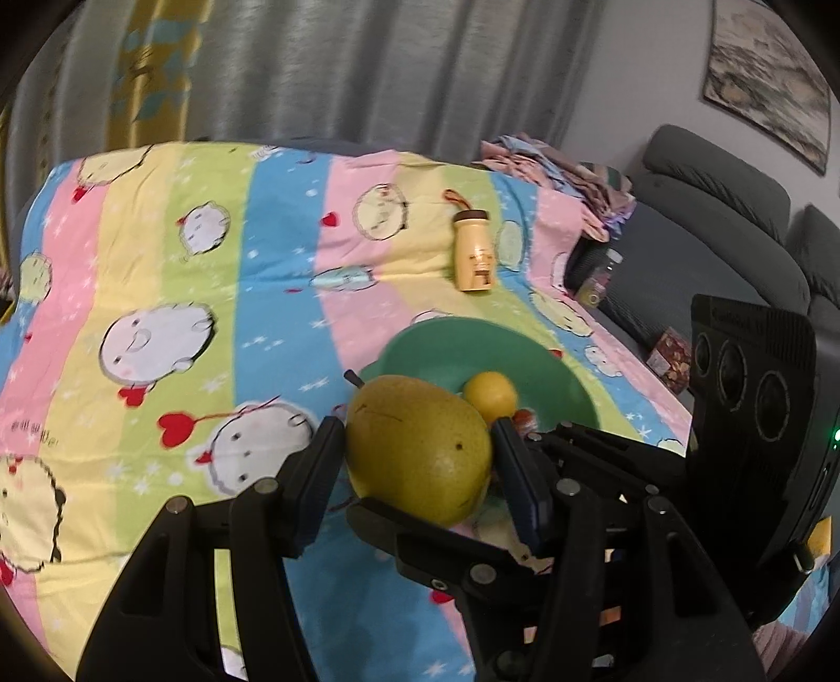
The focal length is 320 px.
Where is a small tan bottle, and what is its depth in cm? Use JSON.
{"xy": [474, 252], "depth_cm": 51.6}
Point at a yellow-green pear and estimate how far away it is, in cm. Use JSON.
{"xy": [418, 446], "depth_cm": 9.4}
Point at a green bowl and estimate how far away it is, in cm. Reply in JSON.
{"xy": [473, 349], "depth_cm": 34.3}
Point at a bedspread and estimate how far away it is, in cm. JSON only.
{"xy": [174, 263], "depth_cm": 35.2}
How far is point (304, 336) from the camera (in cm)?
36.7
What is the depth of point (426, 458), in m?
0.093
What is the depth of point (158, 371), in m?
0.259
